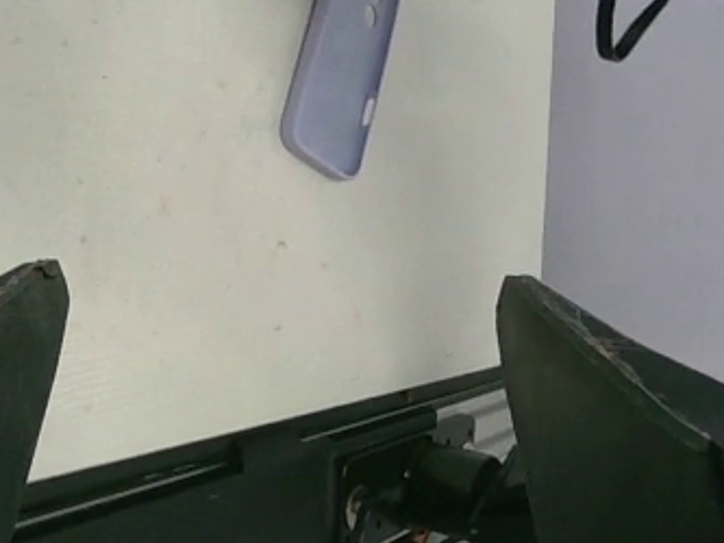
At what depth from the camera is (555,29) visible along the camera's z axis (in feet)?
2.935

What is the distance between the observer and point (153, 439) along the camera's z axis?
0.436 m

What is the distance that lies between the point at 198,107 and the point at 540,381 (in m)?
0.346

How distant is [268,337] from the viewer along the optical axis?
508 millimetres

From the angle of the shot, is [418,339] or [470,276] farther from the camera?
[470,276]

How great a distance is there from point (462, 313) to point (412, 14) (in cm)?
25.2

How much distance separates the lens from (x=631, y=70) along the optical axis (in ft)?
2.812

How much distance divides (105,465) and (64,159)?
0.149 metres

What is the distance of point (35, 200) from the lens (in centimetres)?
36.0

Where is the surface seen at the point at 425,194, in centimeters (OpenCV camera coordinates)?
(4.7, -5.9, 65.1)

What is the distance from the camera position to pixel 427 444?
65.4 centimetres

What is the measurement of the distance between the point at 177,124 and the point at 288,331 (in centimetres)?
15.4

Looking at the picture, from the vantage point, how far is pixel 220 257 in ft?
1.526

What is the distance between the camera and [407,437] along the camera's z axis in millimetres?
645

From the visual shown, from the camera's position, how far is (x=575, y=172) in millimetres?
891

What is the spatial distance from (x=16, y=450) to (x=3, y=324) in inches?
0.81

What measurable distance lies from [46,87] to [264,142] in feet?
0.497

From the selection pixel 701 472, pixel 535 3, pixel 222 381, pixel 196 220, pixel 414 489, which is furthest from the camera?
pixel 535 3

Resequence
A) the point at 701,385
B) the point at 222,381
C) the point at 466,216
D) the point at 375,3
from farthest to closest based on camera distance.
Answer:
1. the point at 466,216
2. the point at 375,3
3. the point at 222,381
4. the point at 701,385

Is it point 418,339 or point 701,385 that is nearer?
point 701,385

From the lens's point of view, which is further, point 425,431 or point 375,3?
point 425,431

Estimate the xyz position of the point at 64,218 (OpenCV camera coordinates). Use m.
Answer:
(-0.133, -0.024, 0.374)

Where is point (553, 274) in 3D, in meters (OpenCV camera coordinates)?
(0.198, 0.002, 0.910)
